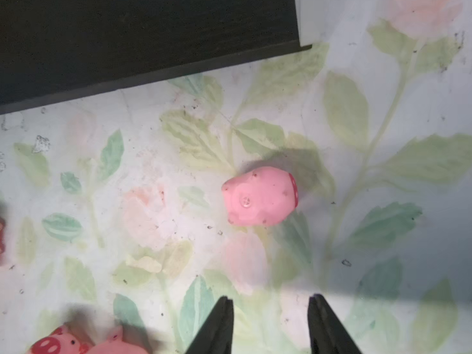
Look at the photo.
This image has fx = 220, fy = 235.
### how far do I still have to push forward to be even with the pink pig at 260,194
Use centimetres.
Roughly 3.8 centimetres.

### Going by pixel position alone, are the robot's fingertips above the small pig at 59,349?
Yes.

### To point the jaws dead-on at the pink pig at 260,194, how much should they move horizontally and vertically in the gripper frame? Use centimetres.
Shift 0.3 centimetres left and 2.9 centimetres up.

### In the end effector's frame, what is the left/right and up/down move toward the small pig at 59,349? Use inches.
You'd move 5.4 inches left and 2.7 inches down.

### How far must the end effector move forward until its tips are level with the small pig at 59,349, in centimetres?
About 1.7 centimetres along the axis.

